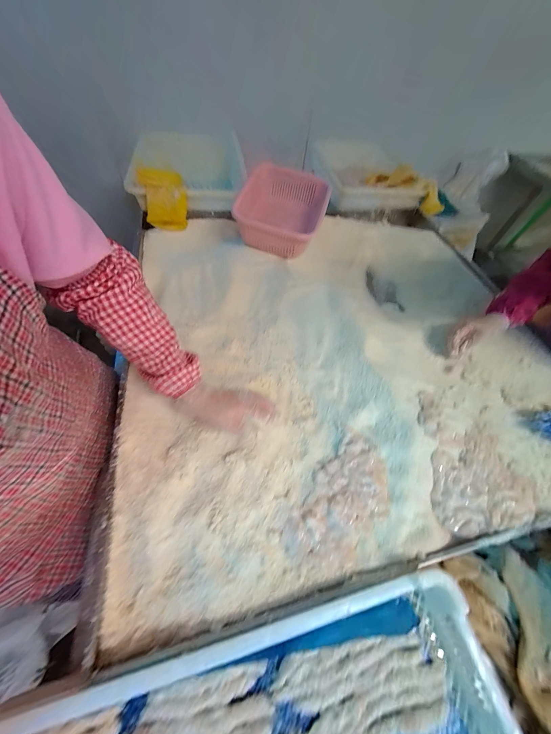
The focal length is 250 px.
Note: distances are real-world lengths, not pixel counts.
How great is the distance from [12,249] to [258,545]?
16.31 inches

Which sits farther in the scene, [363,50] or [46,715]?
[363,50]

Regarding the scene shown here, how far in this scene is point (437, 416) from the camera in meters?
0.45

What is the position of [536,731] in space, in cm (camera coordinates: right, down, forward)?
(31.1, 43.4, 30.1)

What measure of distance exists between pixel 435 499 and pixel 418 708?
22.9cm

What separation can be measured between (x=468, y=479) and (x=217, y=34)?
1.10 meters

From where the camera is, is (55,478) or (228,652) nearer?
(228,652)

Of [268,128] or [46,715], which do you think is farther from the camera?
[268,128]

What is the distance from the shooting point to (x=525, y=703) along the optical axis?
0.31m

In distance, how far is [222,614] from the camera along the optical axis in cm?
30.9

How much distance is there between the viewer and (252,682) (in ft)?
0.92

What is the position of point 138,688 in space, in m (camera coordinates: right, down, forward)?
(-0.136, 0.319, 0.252)

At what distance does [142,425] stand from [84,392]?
0.11m

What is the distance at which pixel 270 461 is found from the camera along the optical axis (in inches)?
16.01

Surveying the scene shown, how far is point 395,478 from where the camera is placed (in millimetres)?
410

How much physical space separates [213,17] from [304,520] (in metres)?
1.06

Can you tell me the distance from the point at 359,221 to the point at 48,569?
973 mm

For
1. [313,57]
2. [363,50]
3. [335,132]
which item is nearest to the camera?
[363,50]

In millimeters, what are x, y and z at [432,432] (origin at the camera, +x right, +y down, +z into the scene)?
(269, 112, 434)

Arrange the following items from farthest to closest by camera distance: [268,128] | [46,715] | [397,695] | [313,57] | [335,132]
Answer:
[268,128], [335,132], [313,57], [397,695], [46,715]

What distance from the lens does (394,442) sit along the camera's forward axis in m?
0.44

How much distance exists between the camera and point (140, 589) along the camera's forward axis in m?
0.33

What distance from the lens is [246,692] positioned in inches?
10.89
